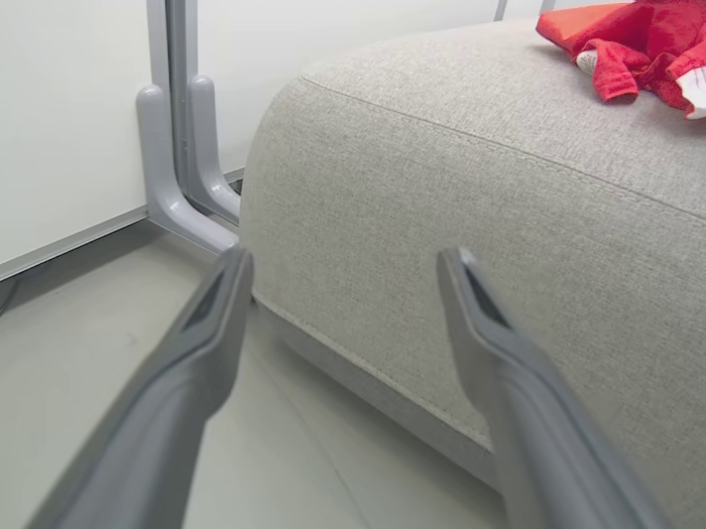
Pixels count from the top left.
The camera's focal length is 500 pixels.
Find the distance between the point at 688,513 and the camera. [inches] around 11.9 inches
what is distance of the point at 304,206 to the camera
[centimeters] around 39.9 centimeters
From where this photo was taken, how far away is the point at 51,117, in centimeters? around 51.3 centimeters
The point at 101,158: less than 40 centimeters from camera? no
